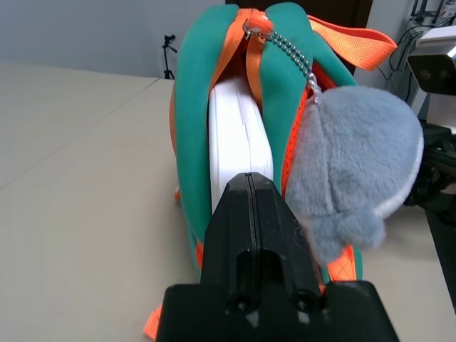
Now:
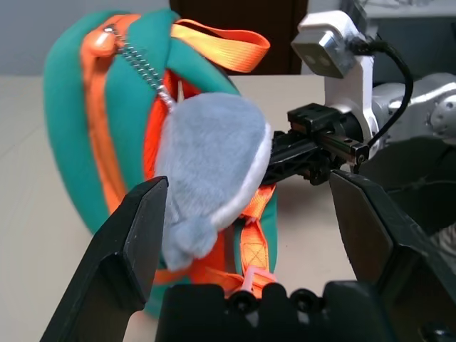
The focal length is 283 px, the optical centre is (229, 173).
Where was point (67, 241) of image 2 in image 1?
[134, 236]
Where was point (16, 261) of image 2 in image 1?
[86, 246]
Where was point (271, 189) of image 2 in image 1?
hidden
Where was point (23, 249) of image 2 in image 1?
[93, 236]
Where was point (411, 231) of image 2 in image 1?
on the gripper
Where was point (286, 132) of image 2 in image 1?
hidden
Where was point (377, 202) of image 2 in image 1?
on the gripper
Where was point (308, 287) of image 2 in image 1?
hidden
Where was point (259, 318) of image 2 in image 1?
on the gripper
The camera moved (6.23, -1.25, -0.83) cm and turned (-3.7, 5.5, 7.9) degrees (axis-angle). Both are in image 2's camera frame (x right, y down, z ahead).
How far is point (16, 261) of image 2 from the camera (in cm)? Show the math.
Match in image 1: (86, 246)
Lens distortion: small
Without the rotation = (86, 246) rotated by (3.7, -5.5, -7.9) degrees = (64, 252)
Disparity in x = 64 - 16 = 48 px
Pixels from centre = 64 - 229 = -165 px
Depth = (focal length * move right - pixels from centre * move ahead) / disparity = (283 * 6.23 - (-165) * (-0.83)) / 48 = (1763.09 - 136.95) / 48 = 1626.14 / 48 = 33.9 cm
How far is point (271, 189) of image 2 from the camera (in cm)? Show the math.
Match in image 1: hidden, so can't triangulate
Depth ≈ 24.9 cm
